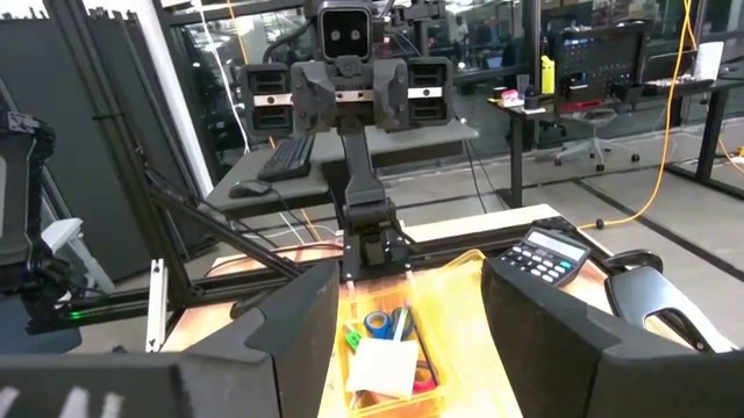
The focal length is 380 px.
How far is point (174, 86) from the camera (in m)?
3.063
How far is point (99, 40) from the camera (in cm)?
53.6
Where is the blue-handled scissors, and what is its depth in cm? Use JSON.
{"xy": [380, 323], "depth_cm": 55.7}
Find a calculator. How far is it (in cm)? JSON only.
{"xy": [549, 256], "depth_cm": 61.9}
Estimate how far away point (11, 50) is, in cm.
220.4
